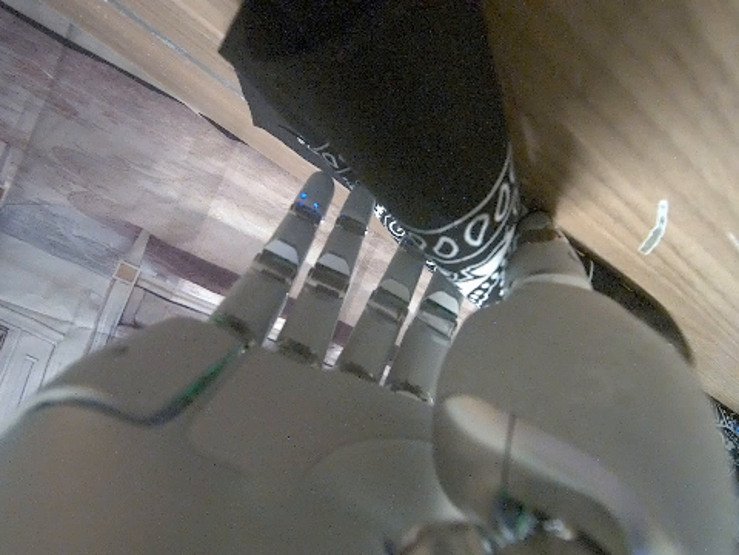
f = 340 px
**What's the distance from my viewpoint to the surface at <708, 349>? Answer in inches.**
~6.7in

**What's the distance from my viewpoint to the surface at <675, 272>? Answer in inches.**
~4.7in

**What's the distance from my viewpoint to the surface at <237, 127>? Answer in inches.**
~15.6in

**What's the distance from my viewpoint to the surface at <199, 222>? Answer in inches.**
~19.3in

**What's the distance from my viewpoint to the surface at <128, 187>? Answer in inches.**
~18.5in

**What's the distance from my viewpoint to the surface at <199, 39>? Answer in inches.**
~7.6in

